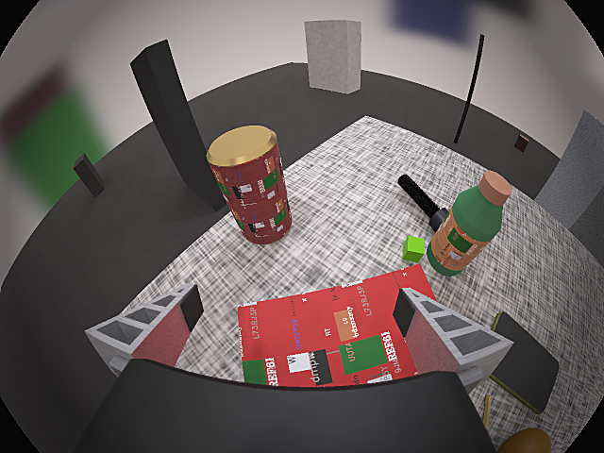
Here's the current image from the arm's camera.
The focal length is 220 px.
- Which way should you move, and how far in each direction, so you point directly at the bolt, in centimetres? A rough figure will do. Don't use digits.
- Right by sixteen centimetres; up by two centimetres
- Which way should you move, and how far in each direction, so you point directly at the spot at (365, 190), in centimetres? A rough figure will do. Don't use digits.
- Right by nine centimetres; up by three centimetres
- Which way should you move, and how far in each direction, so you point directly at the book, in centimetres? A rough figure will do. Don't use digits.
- Right by three centimetres; down by seven centimetres
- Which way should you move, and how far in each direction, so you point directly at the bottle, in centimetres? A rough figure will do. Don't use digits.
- Right by fifteen centimetres; up by three centimetres
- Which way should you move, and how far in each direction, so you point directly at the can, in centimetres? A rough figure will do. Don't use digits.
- Left by four centimetres; up by five centimetres
